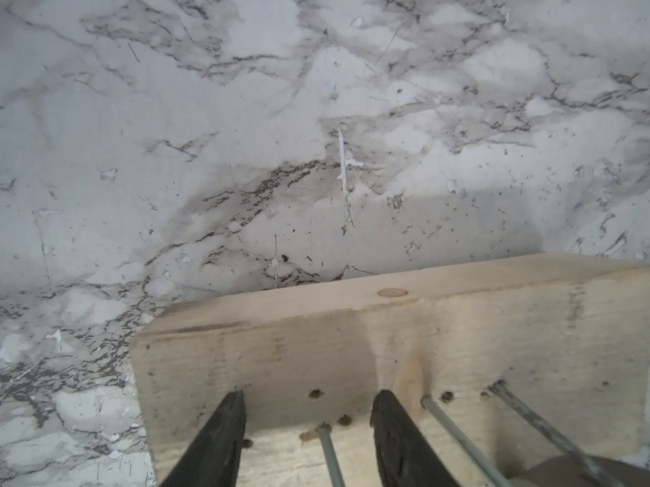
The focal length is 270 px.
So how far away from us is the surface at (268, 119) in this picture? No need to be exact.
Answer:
0.13 m
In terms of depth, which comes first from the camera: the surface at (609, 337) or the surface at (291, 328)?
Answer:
the surface at (291, 328)
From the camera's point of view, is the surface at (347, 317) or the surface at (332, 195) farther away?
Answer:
the surface at (332, 195)
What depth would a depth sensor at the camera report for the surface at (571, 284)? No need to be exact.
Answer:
0.11 m
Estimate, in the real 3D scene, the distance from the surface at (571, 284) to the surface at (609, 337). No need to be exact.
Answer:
0.03 m
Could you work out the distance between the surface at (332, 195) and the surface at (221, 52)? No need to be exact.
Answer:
0.08 m
